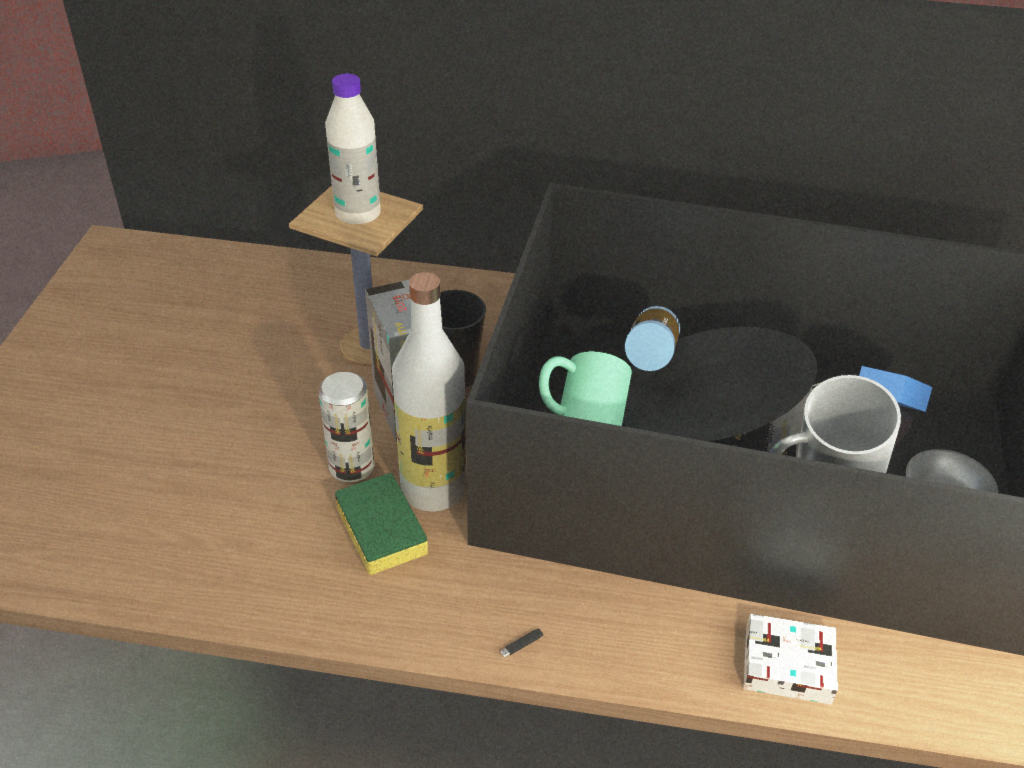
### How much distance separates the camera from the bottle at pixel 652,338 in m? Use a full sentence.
The distance from the camera to the bottle at pixel 652,338 is 1.19 m.

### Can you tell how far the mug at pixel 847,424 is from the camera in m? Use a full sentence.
The mug at pixel 847,424 is at a depth of 1.14 m.

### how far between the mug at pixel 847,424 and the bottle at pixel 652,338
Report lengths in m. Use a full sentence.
A string stretched from the mug at pixel 847,424 to the bottle at pixel 652,338 would measure 0.22 m.

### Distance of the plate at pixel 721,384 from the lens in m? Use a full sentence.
The camera's distance to the plate at pixel 721,384 comes out to 1.23 m.

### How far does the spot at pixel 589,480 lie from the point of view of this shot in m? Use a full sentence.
From the lens, the spot at pixel 589,480 is about 1.10 m away.

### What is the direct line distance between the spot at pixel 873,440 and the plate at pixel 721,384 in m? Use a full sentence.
The spot at pixel 873,440 and the plate at pixel 721,384 are 0.18 m apart.

